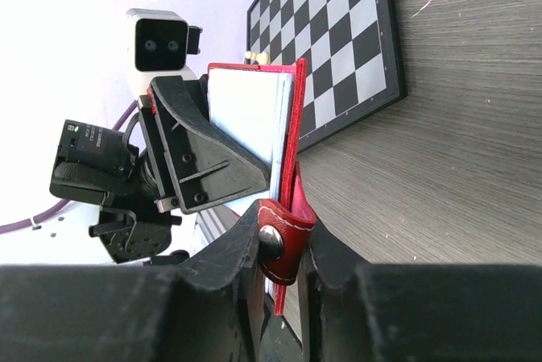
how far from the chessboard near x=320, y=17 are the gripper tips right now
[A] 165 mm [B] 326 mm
[B] 326 mm
